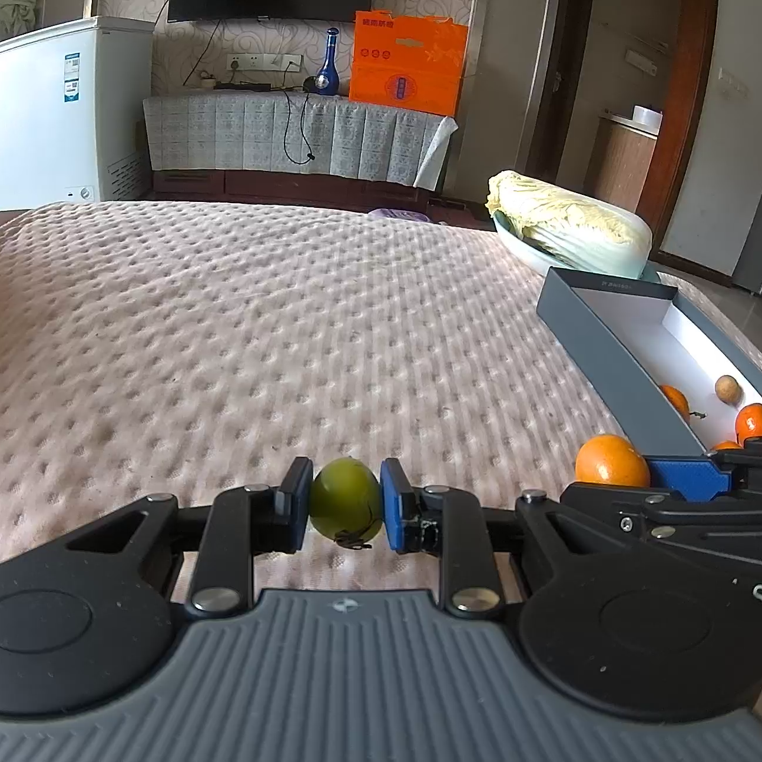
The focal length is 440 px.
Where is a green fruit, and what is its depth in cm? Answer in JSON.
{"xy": [346, 513], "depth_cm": 13.6}
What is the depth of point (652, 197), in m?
2.04
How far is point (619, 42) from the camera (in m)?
2.21
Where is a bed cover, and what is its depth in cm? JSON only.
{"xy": [98, 356], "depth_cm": 23.8}
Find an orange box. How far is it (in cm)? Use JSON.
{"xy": [408, 61], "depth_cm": 131.9}
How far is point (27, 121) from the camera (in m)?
1.19
